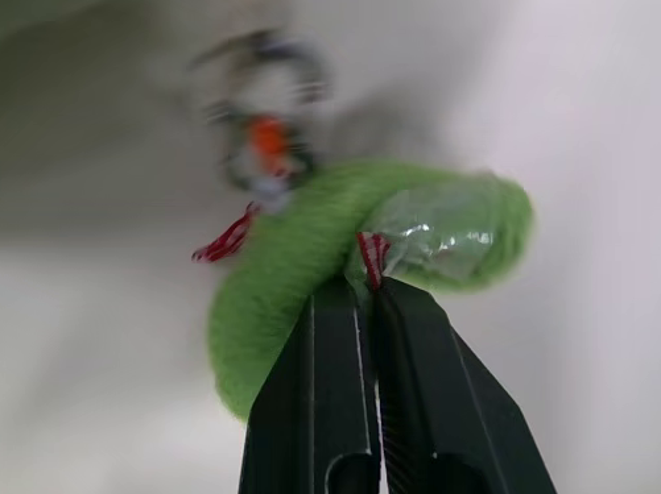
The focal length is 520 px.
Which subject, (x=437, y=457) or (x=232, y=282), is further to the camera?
(x=232, y=282)

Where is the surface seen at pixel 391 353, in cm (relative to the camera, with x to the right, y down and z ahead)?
(0.8, 1.5, 7.4)

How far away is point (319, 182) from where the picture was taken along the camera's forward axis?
9.6cm

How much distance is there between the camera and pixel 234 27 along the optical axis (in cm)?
9.4

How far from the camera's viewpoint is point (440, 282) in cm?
10.3

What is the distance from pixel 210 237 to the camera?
10.3cm

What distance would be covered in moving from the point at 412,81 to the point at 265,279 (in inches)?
2.23

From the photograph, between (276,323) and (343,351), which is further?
(276,323)

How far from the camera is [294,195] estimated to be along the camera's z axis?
0.098 metres

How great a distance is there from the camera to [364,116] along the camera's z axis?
110mm

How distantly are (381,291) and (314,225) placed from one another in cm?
1.7

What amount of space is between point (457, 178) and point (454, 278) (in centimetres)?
1.9

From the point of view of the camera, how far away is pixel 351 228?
9.3 centimetres

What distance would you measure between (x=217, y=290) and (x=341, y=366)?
40 millimetres

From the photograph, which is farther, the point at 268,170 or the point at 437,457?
the point at 268,170

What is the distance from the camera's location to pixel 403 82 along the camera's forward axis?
115 mm

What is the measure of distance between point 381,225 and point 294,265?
0.055ft

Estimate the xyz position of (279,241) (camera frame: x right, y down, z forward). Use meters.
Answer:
(-0.009, -0.001, 0.093)

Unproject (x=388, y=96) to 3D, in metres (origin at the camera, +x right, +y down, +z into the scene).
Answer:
(0.012, -0.032, 0.113)

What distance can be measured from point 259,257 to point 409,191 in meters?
0.030

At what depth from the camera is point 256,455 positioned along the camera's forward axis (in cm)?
6.1
